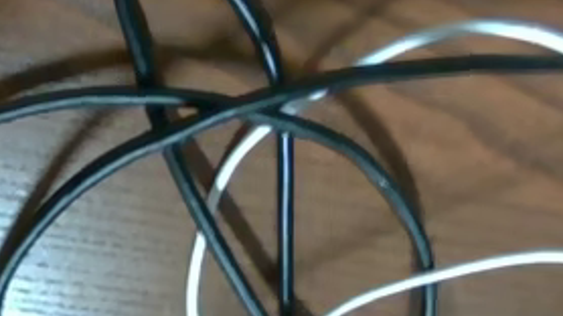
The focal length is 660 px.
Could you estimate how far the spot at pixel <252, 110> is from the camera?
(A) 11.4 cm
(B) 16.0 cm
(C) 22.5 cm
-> (B) 16.0 cm
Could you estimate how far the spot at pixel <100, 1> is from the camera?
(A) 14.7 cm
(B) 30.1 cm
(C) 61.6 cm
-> (A) 14.7 cm
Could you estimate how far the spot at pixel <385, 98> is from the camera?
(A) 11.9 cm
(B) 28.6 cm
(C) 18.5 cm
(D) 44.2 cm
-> (C) 18.5 cm
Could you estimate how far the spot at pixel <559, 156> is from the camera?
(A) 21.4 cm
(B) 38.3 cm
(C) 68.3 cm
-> (A) 21.4 cm
